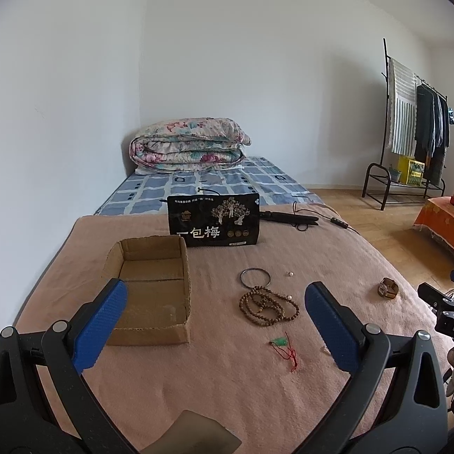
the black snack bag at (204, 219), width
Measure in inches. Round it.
Approximately 5 in.

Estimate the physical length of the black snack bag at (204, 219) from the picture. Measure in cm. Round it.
Best guess, 23 cm.

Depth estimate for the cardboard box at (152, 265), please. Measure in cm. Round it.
Roughly 50 cm from the viewpoint.

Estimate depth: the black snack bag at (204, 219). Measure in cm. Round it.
Estimated at 55 cm.

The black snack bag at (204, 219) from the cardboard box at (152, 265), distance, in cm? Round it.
~18 cm

